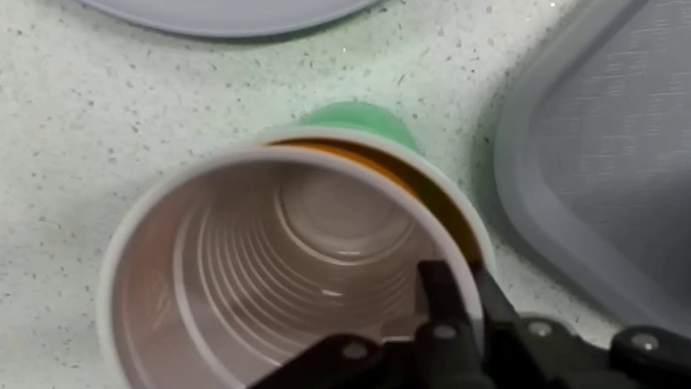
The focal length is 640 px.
Work out whether the spot at (5, 337) or the orange cup at pixel (297, 277) is the more distant one. Answer in a sentence.
Answer:
I think the spot at (5, 337).
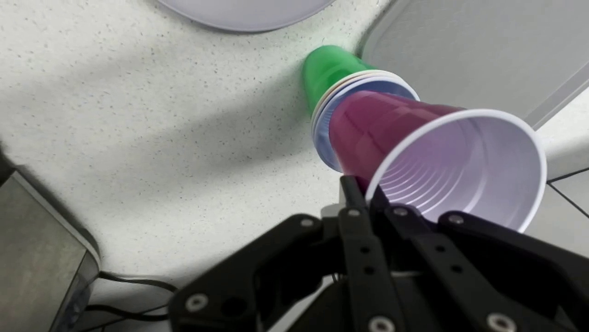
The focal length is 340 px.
Work out whether the magenta cup at pixel (372, 134) or the spot at (430, 249) is the more distant one. Answer in a sentence.
Answer:
I think the magenta cup at pixel (372, 134).
